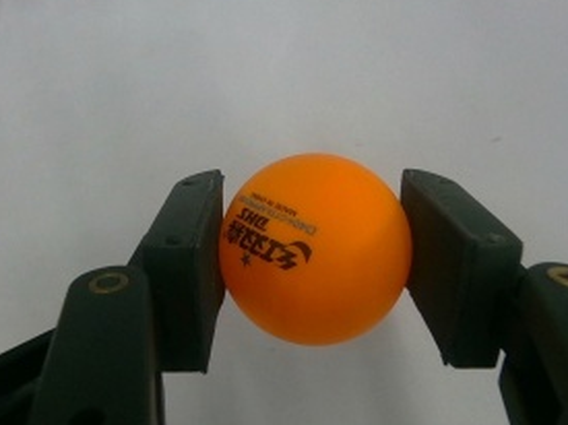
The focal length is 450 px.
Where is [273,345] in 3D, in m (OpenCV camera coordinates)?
(-0.003, 0.043, 0.145)

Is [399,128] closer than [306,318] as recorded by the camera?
No

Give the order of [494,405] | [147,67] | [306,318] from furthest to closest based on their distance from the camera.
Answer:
[147,67]
[494,405]
[306,318]

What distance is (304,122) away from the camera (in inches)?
6.10

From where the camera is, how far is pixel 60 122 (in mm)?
160

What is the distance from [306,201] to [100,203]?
0.094 meters

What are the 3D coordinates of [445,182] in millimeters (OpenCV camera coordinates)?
(36, -7, 100)

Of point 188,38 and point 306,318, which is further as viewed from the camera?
point 188,38

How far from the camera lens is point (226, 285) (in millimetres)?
102

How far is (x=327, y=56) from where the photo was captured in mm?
158

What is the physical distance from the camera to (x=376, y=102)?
6.08 inches

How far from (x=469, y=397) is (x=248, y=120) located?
11.5cm

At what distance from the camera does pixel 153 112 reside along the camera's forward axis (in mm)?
159

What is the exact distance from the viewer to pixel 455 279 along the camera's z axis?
0.263ft

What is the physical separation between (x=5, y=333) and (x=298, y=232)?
0.122 m

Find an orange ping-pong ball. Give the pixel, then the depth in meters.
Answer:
[314, 248], 0.087 meters

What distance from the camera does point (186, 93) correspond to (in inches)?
6.26

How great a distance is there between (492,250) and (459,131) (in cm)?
8.7
